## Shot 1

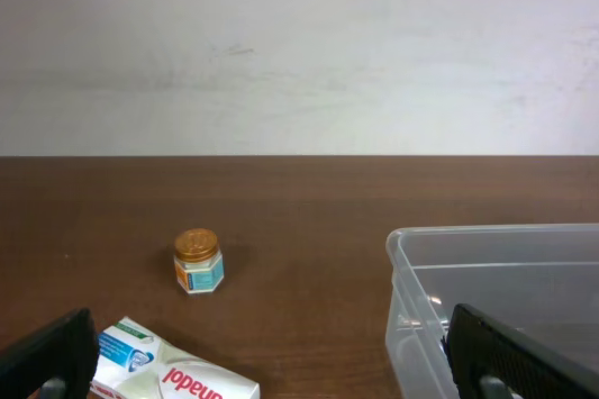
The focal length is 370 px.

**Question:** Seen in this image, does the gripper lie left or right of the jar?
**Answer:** Right.

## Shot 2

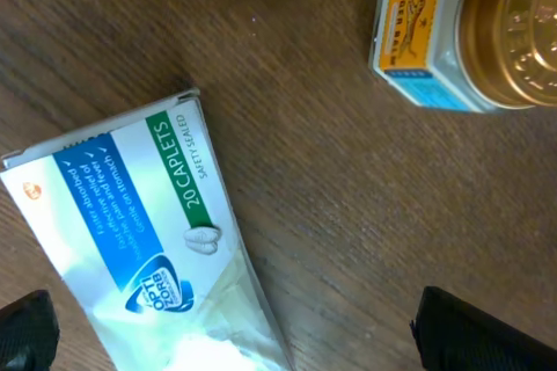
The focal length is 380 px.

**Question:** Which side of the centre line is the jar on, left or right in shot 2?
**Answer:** Right.

